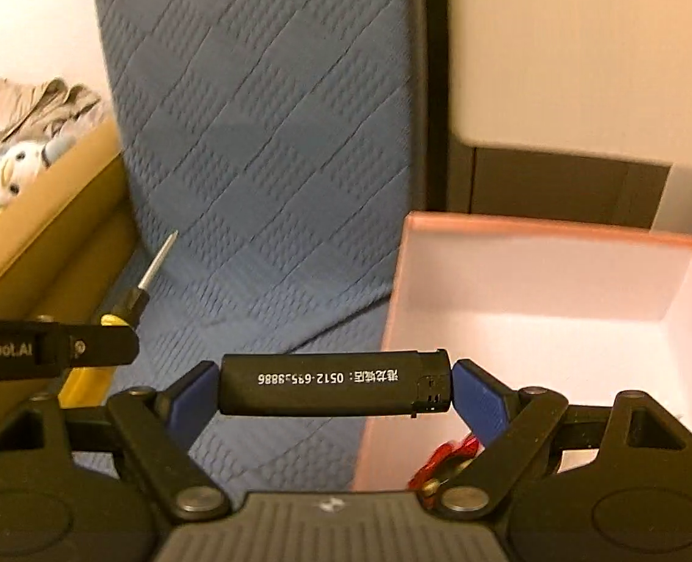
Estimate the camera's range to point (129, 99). Around 43.6 cm.
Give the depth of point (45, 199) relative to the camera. Close to 40.9 cm.
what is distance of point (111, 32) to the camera Point (111, 32) sits about 39.0 cm away.
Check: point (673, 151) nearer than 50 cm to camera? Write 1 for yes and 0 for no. 1
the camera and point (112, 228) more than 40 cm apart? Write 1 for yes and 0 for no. 1
